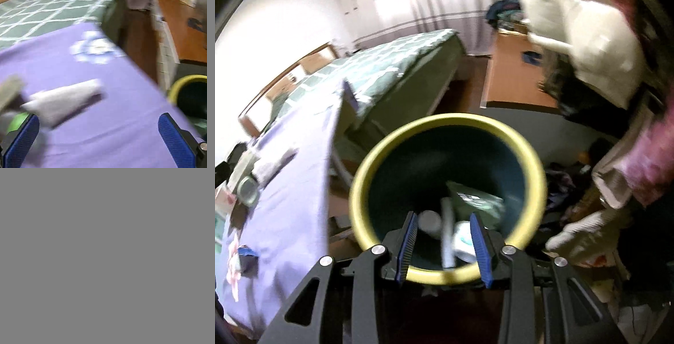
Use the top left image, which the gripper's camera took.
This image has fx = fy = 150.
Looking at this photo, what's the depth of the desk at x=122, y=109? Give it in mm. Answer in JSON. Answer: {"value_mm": 244}
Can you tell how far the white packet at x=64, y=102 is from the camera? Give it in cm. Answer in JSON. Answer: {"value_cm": 23.1}
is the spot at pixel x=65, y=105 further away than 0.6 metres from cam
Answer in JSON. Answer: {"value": false}
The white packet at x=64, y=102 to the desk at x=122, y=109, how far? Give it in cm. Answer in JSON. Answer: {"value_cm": 9.6}
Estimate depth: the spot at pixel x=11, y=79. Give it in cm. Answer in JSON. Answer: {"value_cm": 21.2}
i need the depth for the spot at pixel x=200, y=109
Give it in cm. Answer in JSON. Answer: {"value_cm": 38.9}
